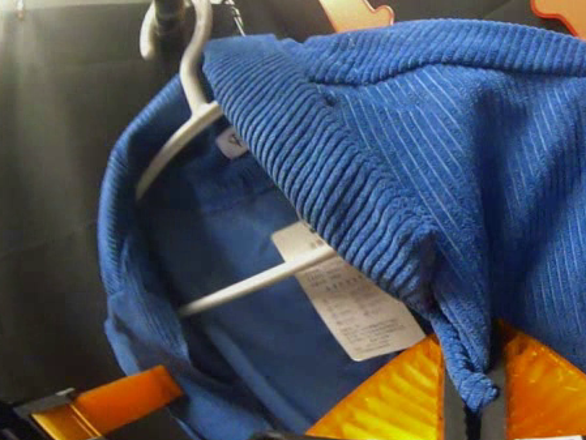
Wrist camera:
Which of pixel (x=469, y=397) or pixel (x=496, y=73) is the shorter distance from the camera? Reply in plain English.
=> Between pixel (x=469, y=397) and pixel (x=496, y=73), the one that comes first in depth is pixel (x=469, y=397).
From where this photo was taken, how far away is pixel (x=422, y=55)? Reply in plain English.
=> In this image, the depth of pixel (x=422, y=55) is roughly 14.7cm.
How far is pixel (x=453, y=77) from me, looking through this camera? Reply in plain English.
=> Judging by eye, pixel (x=453, y=77) is 13.9cm from the camera.
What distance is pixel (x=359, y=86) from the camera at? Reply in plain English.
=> Looking through the camera, pixel (x=359, y=86) is about 15.6cm away.
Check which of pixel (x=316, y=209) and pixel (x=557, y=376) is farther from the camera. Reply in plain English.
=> Comparing how far pixel (x=316, y=209) and pixel (x=557, y=376) are from the camera, the farther is pixel (x=316, y=209).
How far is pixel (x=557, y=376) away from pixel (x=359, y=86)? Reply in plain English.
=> The segment joining pixel (x=557, y=376) and pixel (x=359, y=86) has a length of 13.7cm.
